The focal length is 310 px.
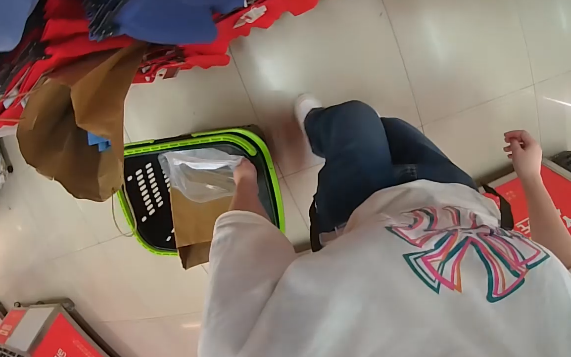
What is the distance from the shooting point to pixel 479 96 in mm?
1073

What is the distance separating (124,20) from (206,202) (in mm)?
578

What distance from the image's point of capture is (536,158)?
0.413 meters

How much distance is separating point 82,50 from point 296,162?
3.021 ft

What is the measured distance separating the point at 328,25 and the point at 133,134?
0.947 meters

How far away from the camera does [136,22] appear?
310 mm

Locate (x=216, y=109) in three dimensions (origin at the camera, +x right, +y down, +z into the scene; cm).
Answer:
(-28.6, -27.0, 118.6)

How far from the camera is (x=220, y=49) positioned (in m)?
0.879

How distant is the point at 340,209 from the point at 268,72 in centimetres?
80.0

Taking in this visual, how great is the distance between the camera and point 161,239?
0.978m

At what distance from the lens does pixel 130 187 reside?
36.76 inches

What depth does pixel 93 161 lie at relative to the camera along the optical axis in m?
0.541

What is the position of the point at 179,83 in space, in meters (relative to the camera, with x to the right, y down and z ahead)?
(-0.442, -0.363, 1.136)

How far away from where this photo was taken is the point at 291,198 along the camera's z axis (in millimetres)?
1313

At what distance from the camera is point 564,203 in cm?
73.0

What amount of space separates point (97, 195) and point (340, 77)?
924mm

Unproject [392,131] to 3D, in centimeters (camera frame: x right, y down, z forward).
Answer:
(24.0, -10.5, 64.7)
